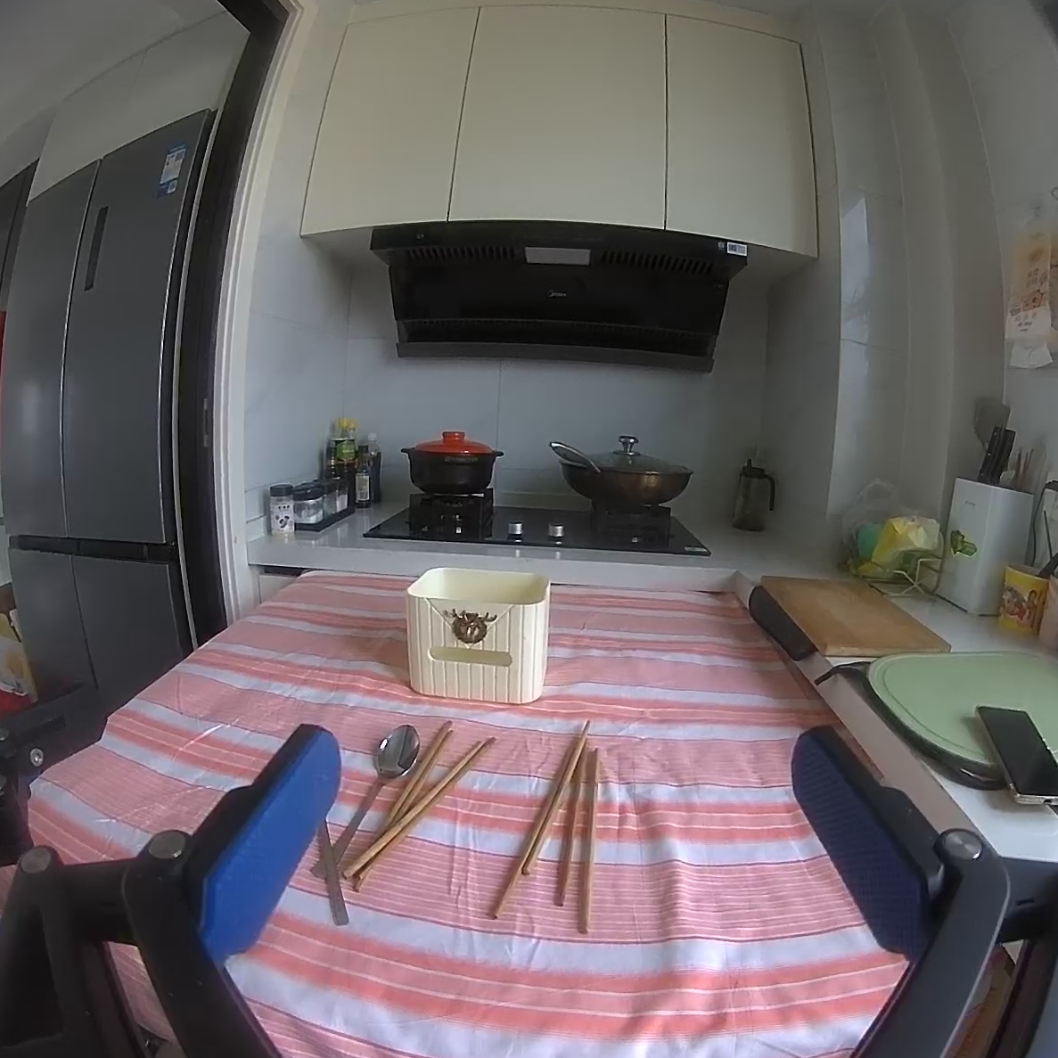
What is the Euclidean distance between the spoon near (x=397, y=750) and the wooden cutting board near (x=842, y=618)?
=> 63.4 centimetres
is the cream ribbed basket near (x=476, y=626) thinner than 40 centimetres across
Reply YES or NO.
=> YES
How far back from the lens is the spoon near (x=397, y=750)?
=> 49.8 centimetres
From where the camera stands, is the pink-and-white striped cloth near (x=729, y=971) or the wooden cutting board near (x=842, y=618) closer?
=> the pink-and-white striped cloth
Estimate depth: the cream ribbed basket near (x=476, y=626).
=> 60.8 centimetres
